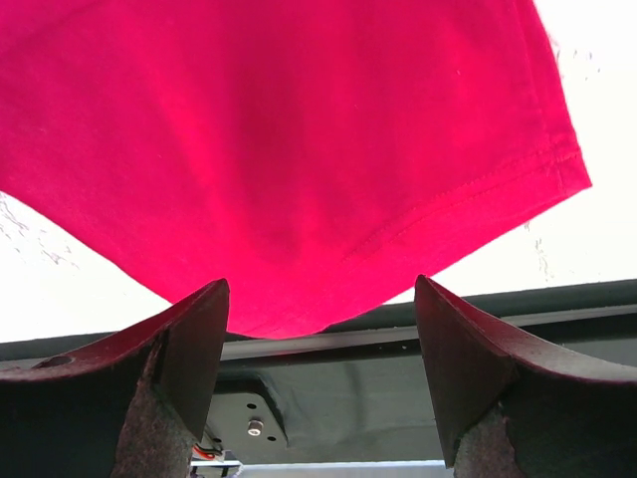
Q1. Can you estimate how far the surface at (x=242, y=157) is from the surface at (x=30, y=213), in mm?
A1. About 108 mm.

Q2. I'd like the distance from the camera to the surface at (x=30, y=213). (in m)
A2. About 0.177 m.

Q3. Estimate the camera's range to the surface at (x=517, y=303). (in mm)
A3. About 188 mm.

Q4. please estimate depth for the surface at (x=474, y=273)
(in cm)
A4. About 17.7 cm.

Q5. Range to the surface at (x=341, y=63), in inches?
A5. About 5.0 in.

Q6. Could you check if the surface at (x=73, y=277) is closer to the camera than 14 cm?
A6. No.

